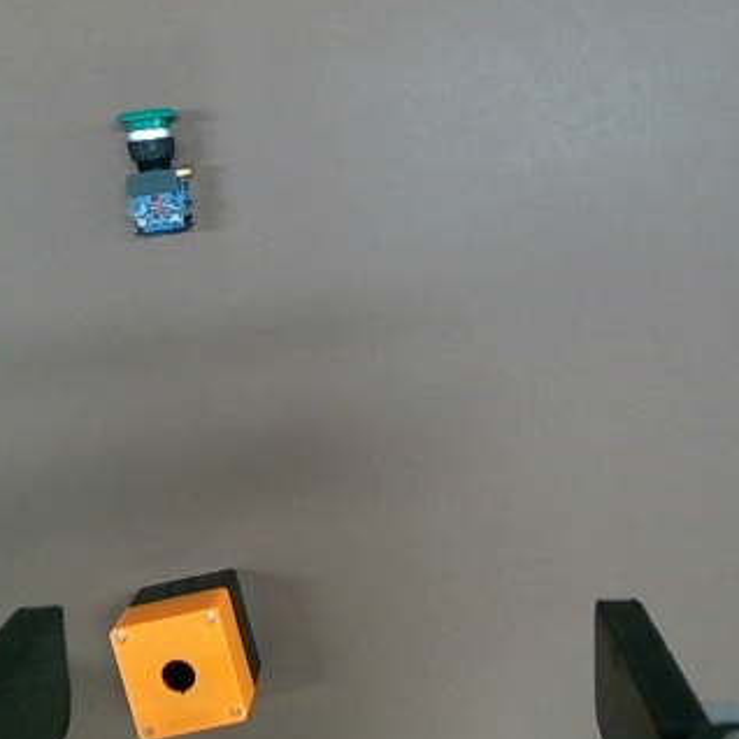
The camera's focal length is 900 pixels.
Does the orange box measure wider than 1 inch across? Return JSON.
=> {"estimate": true}
